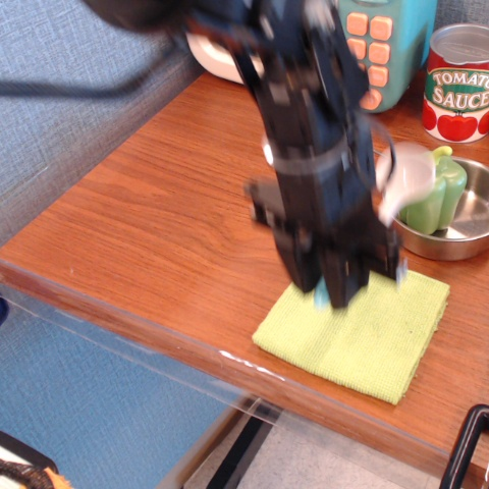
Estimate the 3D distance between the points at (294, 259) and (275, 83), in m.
0.112
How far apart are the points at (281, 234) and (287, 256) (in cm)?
1.5
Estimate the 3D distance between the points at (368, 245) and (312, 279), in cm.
7.6
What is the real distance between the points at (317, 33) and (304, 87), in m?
0.029
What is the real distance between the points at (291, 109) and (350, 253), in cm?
8.5
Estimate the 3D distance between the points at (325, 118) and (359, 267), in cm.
8.5
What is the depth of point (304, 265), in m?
0.356
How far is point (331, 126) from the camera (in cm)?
28.3
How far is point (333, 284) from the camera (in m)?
0.335
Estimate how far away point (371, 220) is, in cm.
31.2
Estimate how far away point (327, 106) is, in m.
0.273
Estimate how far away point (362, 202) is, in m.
0.323
